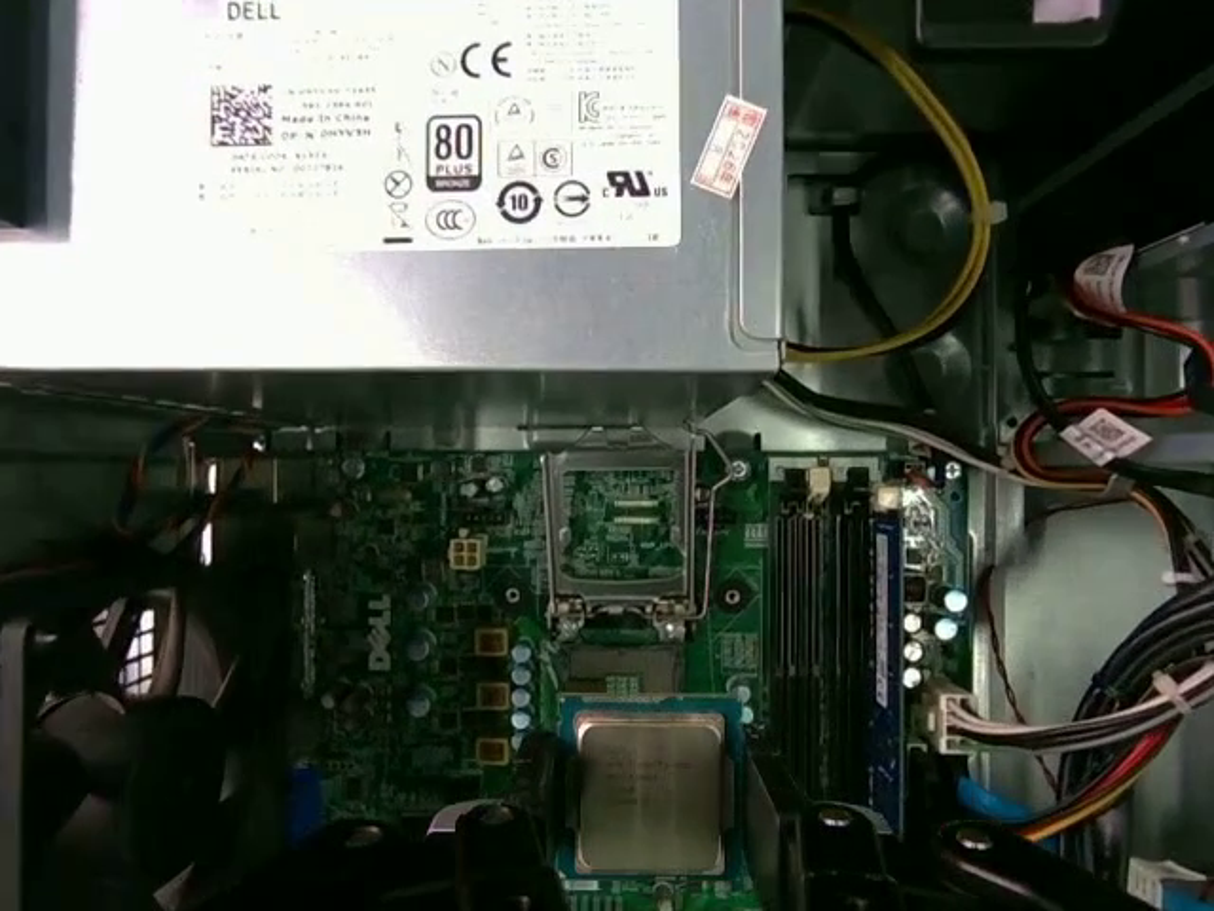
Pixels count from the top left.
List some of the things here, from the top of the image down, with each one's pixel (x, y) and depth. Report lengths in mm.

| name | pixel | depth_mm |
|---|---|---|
| silver power supply unit | [507, 213] | 116 |
| red cable | [1078, 300] | 206 |
| red cable | [1175, 405] | 186 |
| metal CPU socket bracket | [666, 604] | 254 |
| green computer motherboard | [450, 604] | 258 |
| black cable bundle | [1175, 636] | 198 |
| red cable | [1144, 750] | 196 |
| blue RAM stick | [886, 754] | 232 |
| black cooling fan | [145, 760] | 152 |

